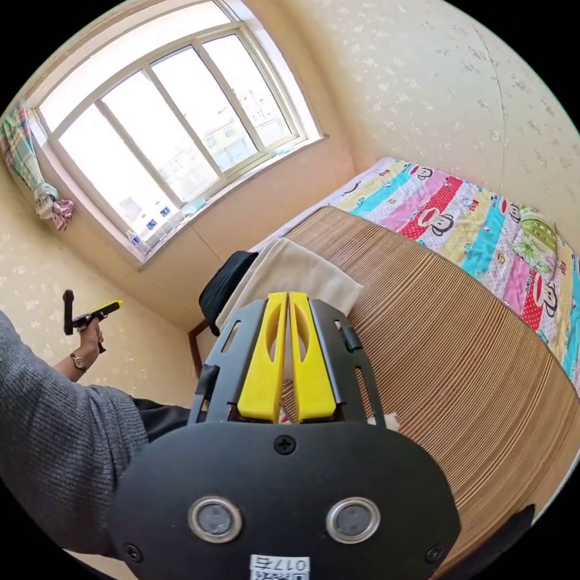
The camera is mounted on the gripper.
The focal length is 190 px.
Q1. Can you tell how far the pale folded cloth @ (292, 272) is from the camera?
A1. 47.0 cm.

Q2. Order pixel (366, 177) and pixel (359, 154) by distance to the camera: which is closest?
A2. Pixel (366, 177).

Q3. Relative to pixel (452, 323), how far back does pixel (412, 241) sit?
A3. 21.9 cm.

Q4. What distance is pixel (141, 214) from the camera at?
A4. 105.6 cm.

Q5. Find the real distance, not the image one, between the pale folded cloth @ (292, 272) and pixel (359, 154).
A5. 152.8 cm.

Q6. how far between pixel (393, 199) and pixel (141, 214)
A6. 162.2 cm.

